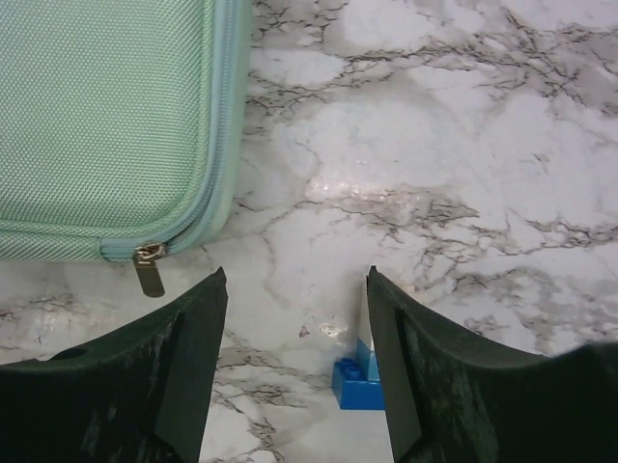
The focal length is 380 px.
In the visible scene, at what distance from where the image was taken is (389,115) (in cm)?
27.0

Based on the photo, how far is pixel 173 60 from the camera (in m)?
0.16

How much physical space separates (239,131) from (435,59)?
0.17m

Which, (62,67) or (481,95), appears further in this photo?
(481,95)

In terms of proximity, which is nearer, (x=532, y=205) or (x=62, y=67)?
(x=62, y=67)

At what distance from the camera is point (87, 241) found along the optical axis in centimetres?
16.5

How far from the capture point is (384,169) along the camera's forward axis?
27.0 cm

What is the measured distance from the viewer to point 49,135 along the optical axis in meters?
0.15

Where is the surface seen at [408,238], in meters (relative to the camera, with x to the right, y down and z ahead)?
(0.070, 0.004, 0.274)

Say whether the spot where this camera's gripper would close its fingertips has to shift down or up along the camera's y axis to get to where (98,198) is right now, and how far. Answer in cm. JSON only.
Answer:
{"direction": "up", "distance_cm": 3.5}

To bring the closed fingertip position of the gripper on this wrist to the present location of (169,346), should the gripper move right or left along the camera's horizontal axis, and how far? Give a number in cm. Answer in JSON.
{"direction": "left", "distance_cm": 2.9}

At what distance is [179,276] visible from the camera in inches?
9.98

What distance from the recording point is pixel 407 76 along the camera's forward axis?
0.889ft

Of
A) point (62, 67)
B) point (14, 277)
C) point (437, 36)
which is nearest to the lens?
point (62, 67)

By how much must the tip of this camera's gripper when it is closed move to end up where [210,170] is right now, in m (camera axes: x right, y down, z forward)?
(-0.039, -0.048, 0.018)

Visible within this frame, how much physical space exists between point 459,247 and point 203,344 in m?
0.22

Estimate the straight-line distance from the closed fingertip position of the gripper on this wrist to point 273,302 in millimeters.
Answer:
118

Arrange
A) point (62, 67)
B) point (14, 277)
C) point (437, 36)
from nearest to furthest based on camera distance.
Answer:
point (62, 67) → point (14, 277) → point (437, 36)

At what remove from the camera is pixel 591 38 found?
0.950 ft

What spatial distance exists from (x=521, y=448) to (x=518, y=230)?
27.1 centimetres

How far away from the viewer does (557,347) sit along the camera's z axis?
0.957ft

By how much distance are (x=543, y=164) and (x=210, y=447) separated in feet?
1.05

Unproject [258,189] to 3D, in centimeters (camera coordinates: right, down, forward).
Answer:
(-3.6, -3.0, 25.9)

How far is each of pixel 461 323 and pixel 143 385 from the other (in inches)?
9.92

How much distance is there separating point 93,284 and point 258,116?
156mm

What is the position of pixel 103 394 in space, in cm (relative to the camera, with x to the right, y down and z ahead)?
(-3.6, 2.8, 6.4)
